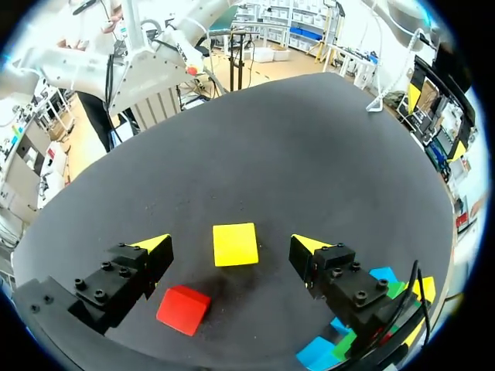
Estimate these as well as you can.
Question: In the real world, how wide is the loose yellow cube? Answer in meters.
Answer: About 0.029 m

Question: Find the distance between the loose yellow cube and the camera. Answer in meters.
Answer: About 0.104 m

